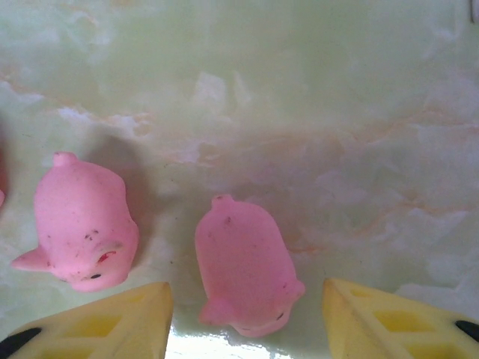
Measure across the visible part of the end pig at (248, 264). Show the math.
Physical size ≈ 3.0 cm
Edges: (199, 268), (292, 262)
Apparent size = √((292 − 199)² + (268 − 262)²) = 93 px
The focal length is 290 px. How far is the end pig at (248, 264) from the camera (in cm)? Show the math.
Distance from the camera = focal length × physical size ÷ apparent size = 290 × 3.0 ÷ 93 = 9.4 cm
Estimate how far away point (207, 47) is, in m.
0.119
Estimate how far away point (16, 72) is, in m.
0.125
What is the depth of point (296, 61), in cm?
11.6
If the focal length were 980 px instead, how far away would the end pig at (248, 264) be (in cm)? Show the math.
Distance from the camera = focal length × physical size ÷ apparent size = 980 × 3.0 ÷ 93 = 31.6 cm
